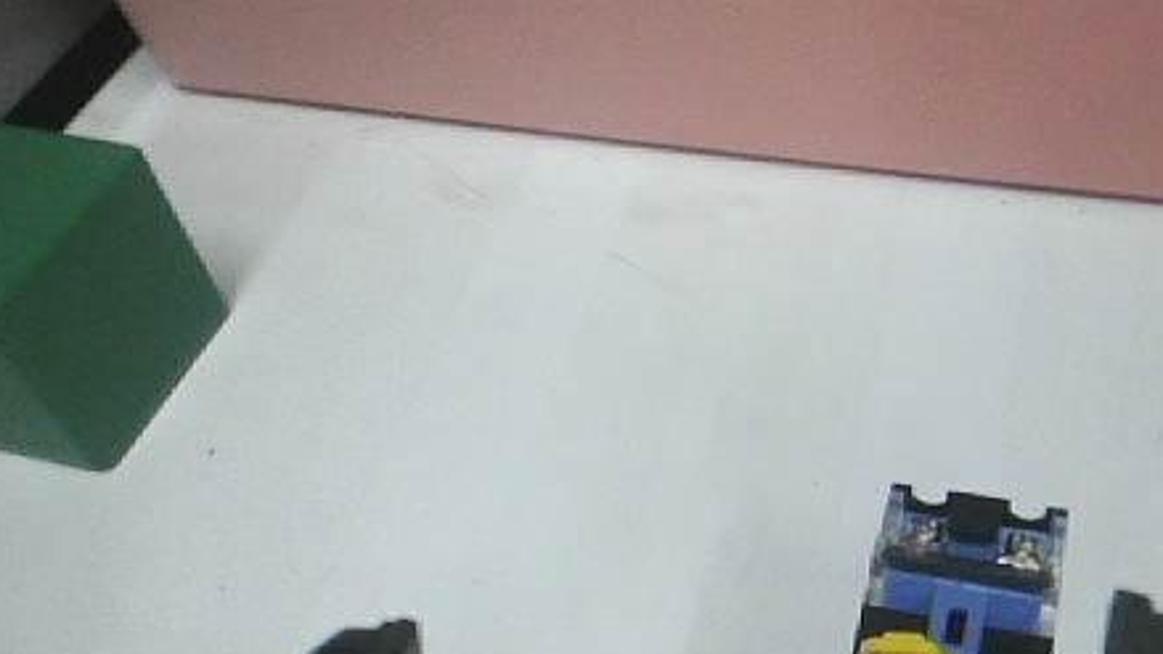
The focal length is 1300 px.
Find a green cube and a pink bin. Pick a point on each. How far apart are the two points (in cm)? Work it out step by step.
Green cube: pixel (62, 303), depth: about 25.3 cm
Pink bin: pixel (1084, 9), depth: about 26.6 cm
Offset in the image plane: about 20.9 cm
Depth offset = 26.6 - 25.3 = 1.3 cm
Distance = sqrt(offset in the image plane^2 + depth offset^2) = sqrt(20.9^2 + 1.3^2) = 20.9 cm
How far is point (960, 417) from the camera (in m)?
0.27
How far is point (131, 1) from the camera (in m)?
0.33
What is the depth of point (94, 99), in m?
0.36
